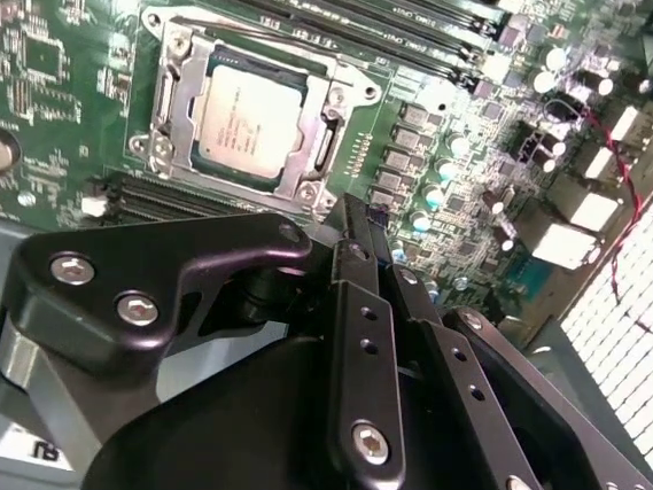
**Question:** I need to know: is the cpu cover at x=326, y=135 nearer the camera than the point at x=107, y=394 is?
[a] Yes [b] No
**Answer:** [b]

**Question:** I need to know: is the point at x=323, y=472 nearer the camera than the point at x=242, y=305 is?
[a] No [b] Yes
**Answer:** [b]

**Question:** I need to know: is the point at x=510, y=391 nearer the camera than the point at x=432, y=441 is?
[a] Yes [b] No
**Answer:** [b]

